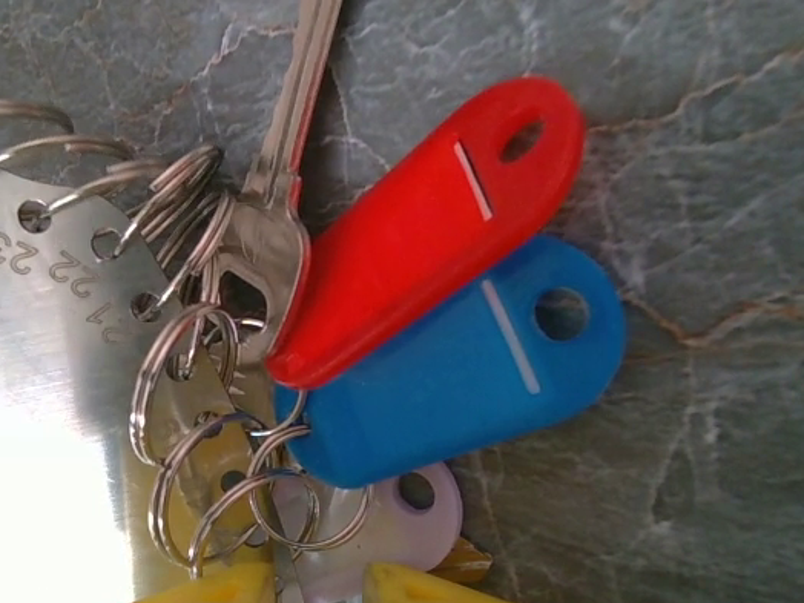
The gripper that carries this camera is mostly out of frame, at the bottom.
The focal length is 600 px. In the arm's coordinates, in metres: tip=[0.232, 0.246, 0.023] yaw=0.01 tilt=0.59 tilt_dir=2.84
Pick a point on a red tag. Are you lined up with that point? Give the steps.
Red tag: pixel (468, 195)
Where the gripper would land: (326, 583)
Error right in the picture ≈ 0.021 m
Error up in the picture ≈ 0.059 m
Picture right, in the arm's axes = (cos(yaw), sin(yaw)) = (cos(0.01), sin(0.01)) = (1.000, 0.010)
Picture up, in the arm's axes = (-sin(yaw), cos(yaw)) = (-0.010, 1.000)
Move = error right × picture right + error up × picture up = 0.021 × (1.000, 0.010) + 0.059 × (-0.010, 1.000) = (0.020, 0.059) m
Goal = tip + move = (0.232, 0.246) + (0.020, 0.059) = (0.252, 0.305) m
Length of the move = √(0.020² + 0.059²) = 0.062 m
Lined up (within 0.02 m)? 0.062 ≥ 0.02, so no
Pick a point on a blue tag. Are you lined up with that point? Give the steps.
Blue tag: pixel (474, 376)
Where the gripper would land: (326, 583)
Error right in the picture ≈ 0.022 m
Error up in the picture ≈ 0.039 m
Picture right, in the arm's axes = (cos(yaw), sin(yaw)) = (cos(0.01), sin(0.01)) = (1.000, 0.010)
Picture up, in the arm's axes = (-sin(yaw), cos(yaw)) = (-0.010, 1.000)
Move = error right × picture right + error up × picture up = 0.022 × (1.000, 0.010) + 0.039 × (-0.010, 1.000) = (0.022, 0.039) m
Goal = tip + move = (0.232, 0.246) + (0.022, 0.039) = (0.254, 0.285) m
Length of the move = √(0.022² + 0.039²) = 0.045 m
Lined up (within 0.02 m)? 0.045 ≥ 0.02, so no
